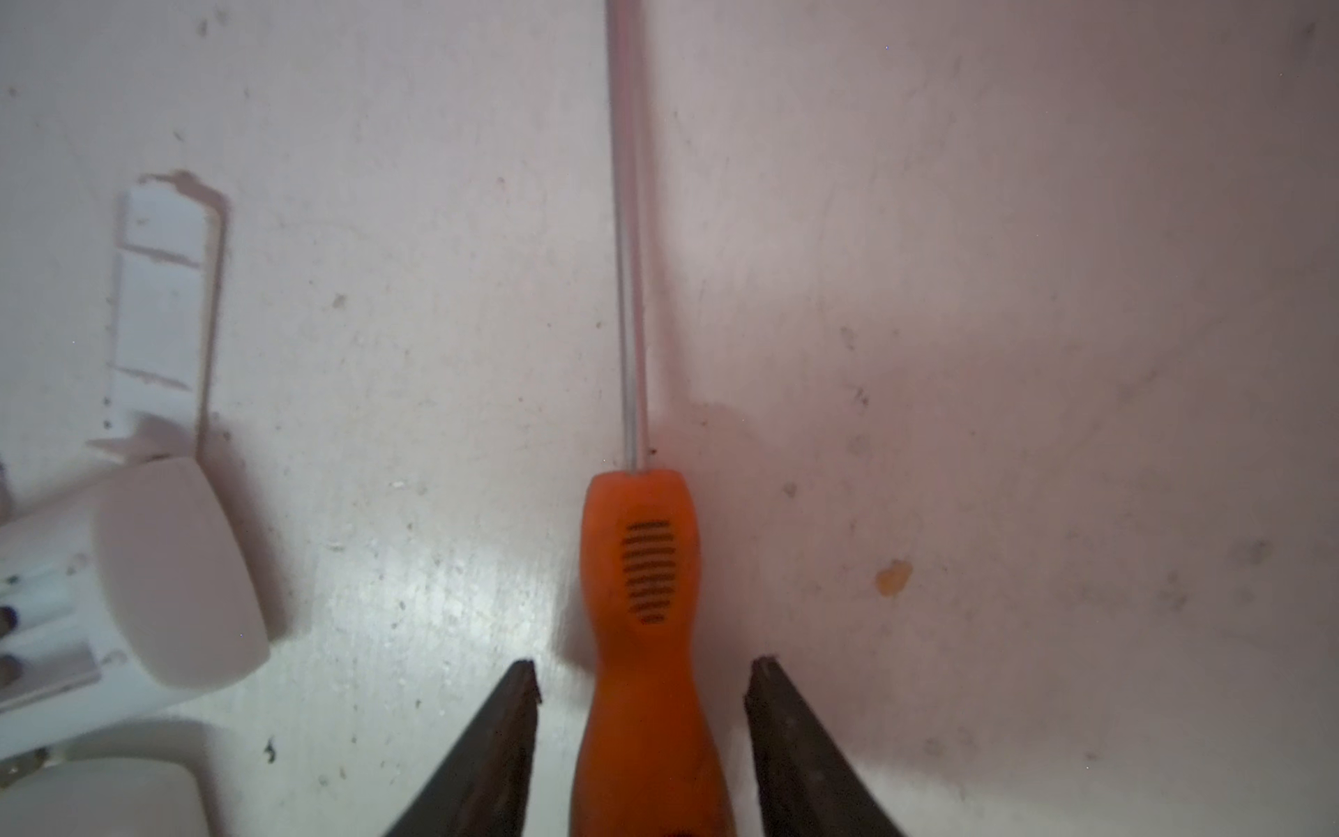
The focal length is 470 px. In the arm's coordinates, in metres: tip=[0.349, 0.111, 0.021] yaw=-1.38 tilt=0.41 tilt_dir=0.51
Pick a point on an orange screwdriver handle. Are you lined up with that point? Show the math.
Orange screwdriver handle: at (642, 579)
Going straight down, the gripper lands at: (638, 685)
Offset right in the image ≈ 0.002 m
Offset up in the image ≈ 0.024 m
Image right, in the arm's axes = (cos(yaw), sin(yaw)) = (cos(-1.38), sin(-1.38)) = (0.190, -0.982)
Image up, in the arm's axes = (-sin(yaw), cos(yaw)) = (0.982, 0.190)
Move = offset right × image right + offset up × image up = 0.002 × (0.190, -0.982) + 0.024 × (0.982, 0.190) = (0.024, 0.003) m
Target = tip + move = (0.349, 0.111) + (0.024, 0.003) = (0.373, 0.114) m
Distance to move = √(0.024² + 0.003²) = 0.024 m
Lined up (within 0.02 m)? 0.024 ≥ 0.02, so no
